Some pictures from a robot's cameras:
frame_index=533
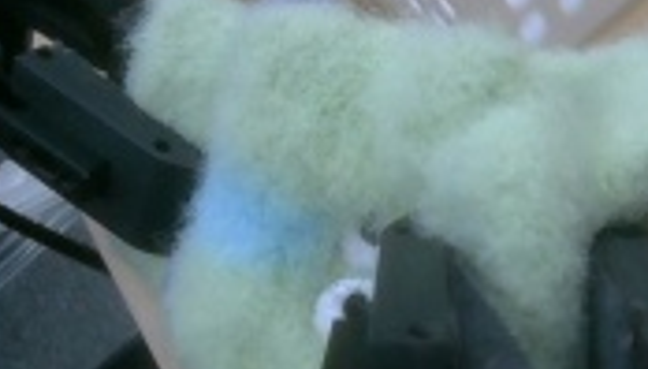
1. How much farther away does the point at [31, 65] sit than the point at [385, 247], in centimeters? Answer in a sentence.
The point at [31, 65] is more remote from the camera than the point at [385, 247] by 6.0 centimetres.
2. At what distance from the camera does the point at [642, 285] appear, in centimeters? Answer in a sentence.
Relative to the camera, the point at [642, 285] sits at a depth of 7.5 centimetres.
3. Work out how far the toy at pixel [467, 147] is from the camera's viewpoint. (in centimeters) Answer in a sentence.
The camera sees the toy at pixel [467, 147] at a depth of 8.4 centimetres.
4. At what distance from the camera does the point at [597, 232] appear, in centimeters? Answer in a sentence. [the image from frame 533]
The point at [597, 232] has a depth from the camera of 8.4 centimetres.
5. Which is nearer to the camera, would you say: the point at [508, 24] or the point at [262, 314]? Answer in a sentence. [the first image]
Of the two, the point at [508, 24] and the point at [262, 314], the one nearest the camera is the point at [262, 314].
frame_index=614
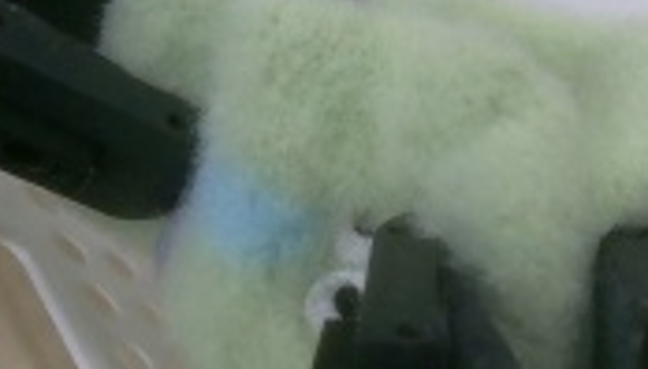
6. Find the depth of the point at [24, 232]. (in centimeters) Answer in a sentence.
From the lens, the point at [24, 232] is about 16.6 centimetres away.
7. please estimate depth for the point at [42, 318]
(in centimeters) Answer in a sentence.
The range from the camera to the point at [42, 318] is 21.8 centimetres.
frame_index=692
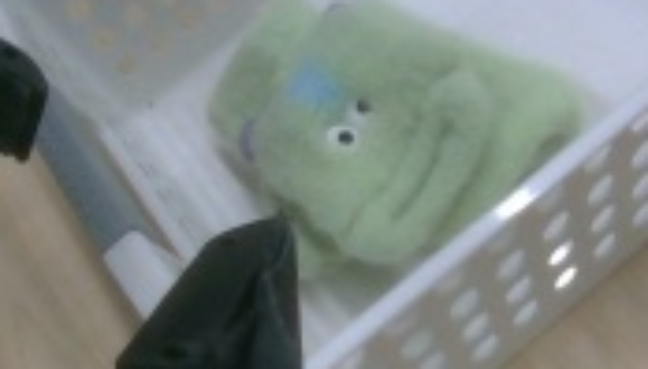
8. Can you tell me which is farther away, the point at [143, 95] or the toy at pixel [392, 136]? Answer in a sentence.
Between the toy at pixel [392, 136] and the point at [143, 95], the one that lies farther from the camera is the point at [143, 95].
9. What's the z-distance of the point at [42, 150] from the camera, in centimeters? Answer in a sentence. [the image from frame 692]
Relative to the camera, the point at [42, 150] sits at a depth of 23.4 centimetres.
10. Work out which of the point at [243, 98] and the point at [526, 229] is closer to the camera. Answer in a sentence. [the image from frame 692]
Measured from the camera, the closer of the point at [243, 98] and the point at [526, 229] is the point at [526, 229].
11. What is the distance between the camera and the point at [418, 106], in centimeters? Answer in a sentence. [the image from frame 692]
Looking through the camera, the point at [418, 106] is about 23.7 centimetres away.
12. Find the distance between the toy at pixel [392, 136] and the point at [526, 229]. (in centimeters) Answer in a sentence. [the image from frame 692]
The Euclidean distance from the toy at pixel [392, 136] to the point at [526, 229] measures 6.7 centimetres.
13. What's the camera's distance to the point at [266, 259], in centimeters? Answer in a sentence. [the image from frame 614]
The distance between the lens and the point at [266, 259] is 9.8 centimetres.
